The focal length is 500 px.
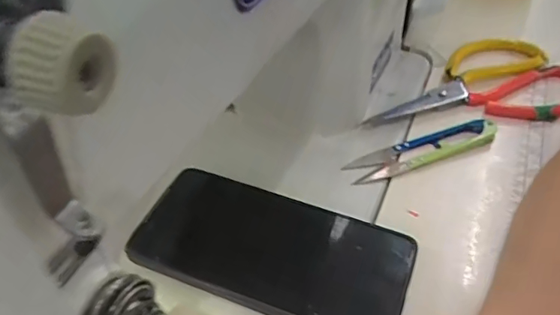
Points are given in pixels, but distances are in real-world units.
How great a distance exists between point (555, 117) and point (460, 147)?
0.093 meters

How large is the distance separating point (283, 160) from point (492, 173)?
15.1 cm

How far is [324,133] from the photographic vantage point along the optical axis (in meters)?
0.377

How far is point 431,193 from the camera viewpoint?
34.7 cm

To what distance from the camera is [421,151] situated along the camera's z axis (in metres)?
0.365

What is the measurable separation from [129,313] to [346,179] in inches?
9.19

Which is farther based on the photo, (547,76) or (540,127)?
(547,76)

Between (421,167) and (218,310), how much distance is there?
0.578ft

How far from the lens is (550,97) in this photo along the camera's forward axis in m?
0.436

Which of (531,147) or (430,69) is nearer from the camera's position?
(531,147)

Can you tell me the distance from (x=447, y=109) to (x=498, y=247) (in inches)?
5.39

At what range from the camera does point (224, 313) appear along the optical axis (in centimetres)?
27.8

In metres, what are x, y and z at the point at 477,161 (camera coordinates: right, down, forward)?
(0.146, 0.003, 0.368)

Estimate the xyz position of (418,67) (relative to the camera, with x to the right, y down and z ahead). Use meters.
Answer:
(0.134, -0.087, 0.480)

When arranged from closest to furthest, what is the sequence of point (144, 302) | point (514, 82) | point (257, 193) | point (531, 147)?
point (144, 302) < point (257, 193) < point (531, 147) < point (514, 82)

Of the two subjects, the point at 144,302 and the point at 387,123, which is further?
the point at 387,123

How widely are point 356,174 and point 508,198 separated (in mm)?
103

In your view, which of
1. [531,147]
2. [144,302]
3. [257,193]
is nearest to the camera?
[144,302]

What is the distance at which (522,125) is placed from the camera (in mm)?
393

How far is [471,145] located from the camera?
37.6cm

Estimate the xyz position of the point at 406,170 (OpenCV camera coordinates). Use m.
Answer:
(0.091, 0.009, 0.356)

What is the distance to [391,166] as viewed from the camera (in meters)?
0.357

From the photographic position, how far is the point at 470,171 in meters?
0.360
